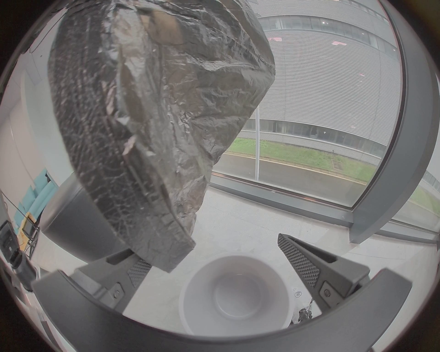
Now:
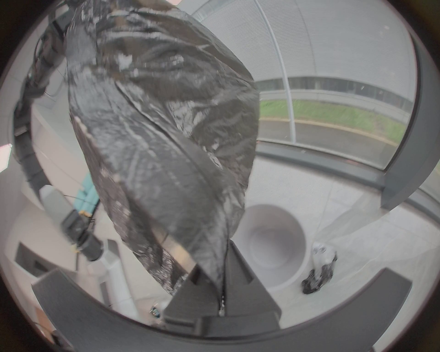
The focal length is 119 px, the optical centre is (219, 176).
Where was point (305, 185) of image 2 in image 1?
[271, 225]
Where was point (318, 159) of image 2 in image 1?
[284, 198]
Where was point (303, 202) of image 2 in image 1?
[270, 243]
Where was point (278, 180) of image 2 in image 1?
[243, 220]
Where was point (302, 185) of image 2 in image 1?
[269, 225]
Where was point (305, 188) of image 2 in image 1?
[271, 229]
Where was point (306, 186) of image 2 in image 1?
[272, 226]
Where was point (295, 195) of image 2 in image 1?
[262, 236]
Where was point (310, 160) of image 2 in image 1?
[276, 200]
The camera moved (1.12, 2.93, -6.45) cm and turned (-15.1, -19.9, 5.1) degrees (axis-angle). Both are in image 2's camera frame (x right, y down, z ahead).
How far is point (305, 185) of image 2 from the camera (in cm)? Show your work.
Match in image 1: (271, 225)
Lens distortion: too large to triangulate
Estimated depth ≈ 48.4 cm
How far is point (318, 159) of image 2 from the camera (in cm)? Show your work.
Match in image 1: (284, 198)
Lens distortion: too large to triangulate
Estimated depth ≈ 46.6 cm
